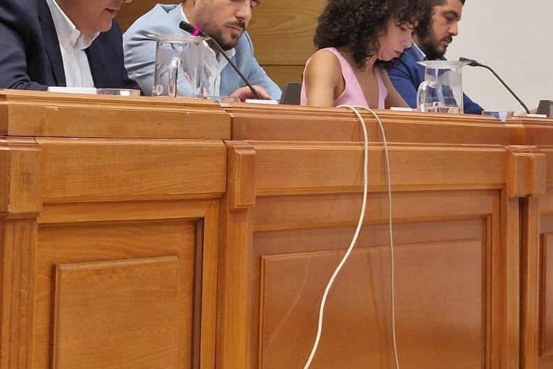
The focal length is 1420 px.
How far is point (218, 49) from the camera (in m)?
3.219
